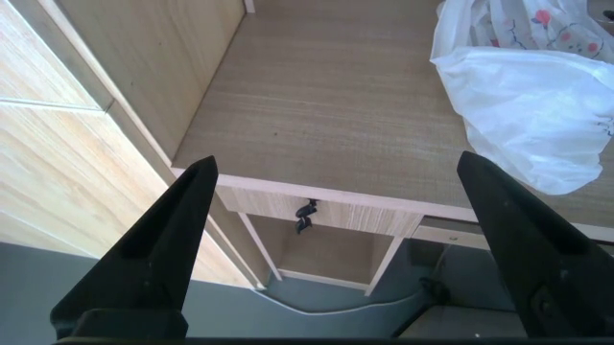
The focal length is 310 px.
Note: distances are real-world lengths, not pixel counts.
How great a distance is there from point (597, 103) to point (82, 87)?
43.9 cm

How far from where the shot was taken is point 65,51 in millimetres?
229

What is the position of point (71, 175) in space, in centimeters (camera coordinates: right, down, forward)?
(-29.6, -0.4, 39.5)

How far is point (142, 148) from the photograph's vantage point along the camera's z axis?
12.73 inches

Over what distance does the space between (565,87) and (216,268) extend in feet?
2.21

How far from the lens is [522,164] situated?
298 mm

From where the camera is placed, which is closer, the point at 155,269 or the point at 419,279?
the point at 155,269

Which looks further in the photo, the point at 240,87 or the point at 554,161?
the point at 240,87

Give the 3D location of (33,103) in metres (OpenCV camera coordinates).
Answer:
(-0.242, -0.067, 0.277)

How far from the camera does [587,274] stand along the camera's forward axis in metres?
0.07

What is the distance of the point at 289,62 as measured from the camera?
17.82 inches

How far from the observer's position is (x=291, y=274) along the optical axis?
87.7cm

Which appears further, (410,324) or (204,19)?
(410,324)

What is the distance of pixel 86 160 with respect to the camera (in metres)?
0.35

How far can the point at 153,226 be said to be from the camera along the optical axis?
0.09 m

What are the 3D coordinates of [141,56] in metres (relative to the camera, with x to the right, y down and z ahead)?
(-0.155, -0.116, 0.294)

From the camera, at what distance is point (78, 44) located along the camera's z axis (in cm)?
23.2

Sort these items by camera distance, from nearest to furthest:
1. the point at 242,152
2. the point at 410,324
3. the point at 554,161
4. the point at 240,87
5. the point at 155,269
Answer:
the point at 155,269 → the point at 554,161 → the point at 242,152 → the point at 240,87 → the point at 410,324

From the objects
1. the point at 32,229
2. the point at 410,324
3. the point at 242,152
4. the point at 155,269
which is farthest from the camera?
the point at 410,324

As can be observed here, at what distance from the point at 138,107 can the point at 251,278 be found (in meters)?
0.59

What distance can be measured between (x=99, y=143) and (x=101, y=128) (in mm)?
30

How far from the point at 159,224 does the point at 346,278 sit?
796 mm

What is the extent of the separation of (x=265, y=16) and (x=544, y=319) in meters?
0.55
